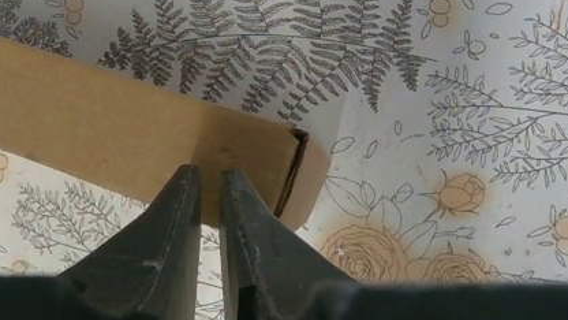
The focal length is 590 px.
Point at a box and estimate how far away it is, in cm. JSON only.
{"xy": [88, 122], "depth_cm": 16.5}
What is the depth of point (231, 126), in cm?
15.5
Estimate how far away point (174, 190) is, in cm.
12.5
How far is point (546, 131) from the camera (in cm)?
25.1
